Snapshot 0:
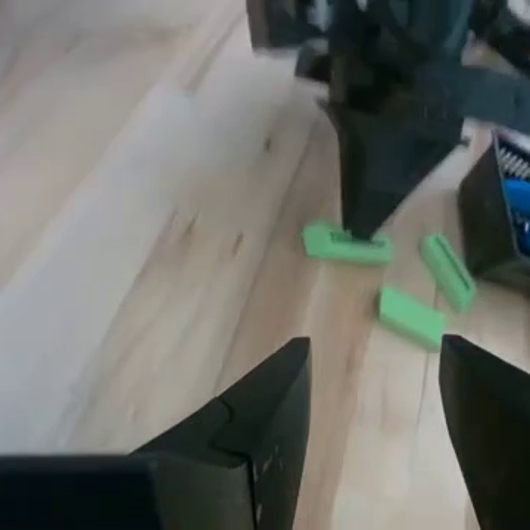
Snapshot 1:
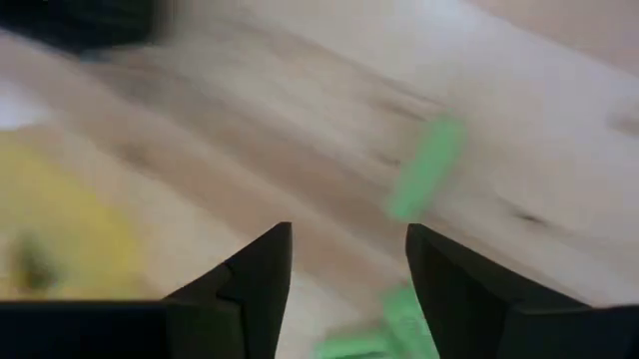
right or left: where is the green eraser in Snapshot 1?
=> right
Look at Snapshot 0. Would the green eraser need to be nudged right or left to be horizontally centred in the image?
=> left
